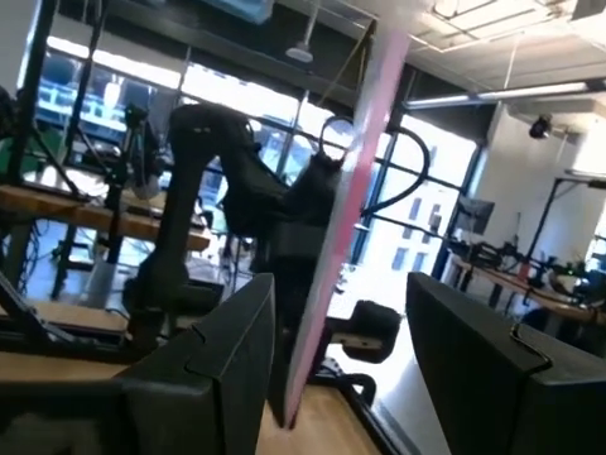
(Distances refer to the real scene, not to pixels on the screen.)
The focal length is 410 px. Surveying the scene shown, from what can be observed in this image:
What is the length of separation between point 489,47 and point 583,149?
208.0cm

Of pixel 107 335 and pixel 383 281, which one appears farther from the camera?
pixel 383 281

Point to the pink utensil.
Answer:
[338, 216]

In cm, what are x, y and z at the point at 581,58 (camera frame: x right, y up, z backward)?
(254.8, 154.2, -365.7)

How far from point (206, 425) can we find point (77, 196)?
1.776m

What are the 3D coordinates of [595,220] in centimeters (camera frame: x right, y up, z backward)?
(301.1, 7.1, -413.4)

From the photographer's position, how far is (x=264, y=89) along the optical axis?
4552mm

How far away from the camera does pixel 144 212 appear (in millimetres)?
1656

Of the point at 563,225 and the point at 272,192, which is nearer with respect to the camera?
the point at 272,192

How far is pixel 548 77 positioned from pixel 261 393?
5.033 metres

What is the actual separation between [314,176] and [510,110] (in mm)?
5527

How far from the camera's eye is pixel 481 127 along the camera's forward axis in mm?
5127

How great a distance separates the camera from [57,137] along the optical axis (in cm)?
251.1

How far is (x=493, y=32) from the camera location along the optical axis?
3744 mm

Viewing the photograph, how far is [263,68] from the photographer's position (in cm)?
446.5

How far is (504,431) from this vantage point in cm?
6.5

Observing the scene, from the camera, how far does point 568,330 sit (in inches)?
118.29

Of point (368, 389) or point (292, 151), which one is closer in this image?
point (368, 389)
